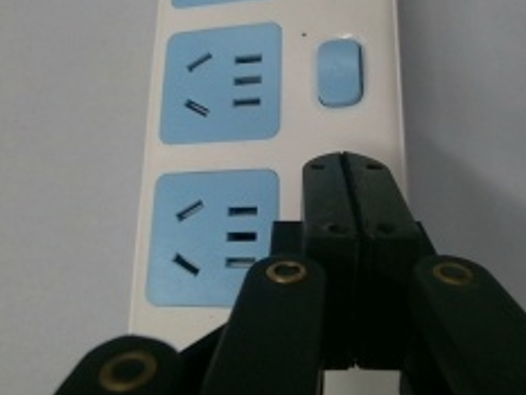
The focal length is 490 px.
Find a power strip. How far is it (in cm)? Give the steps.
Location: (276, 93)
Edges: (151, 104), (400, 127)
Span in the image = sqrt((400 - 151)^2 + (127 - 104)^2) = 250 px
Physical span ≈ 6.9 cm
Depth = focal length * physical span / span in the image = 490 * 6.9 / 250 = 13.5 cm
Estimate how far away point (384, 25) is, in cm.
12.8
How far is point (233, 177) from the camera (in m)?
0.126
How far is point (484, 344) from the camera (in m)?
0.056
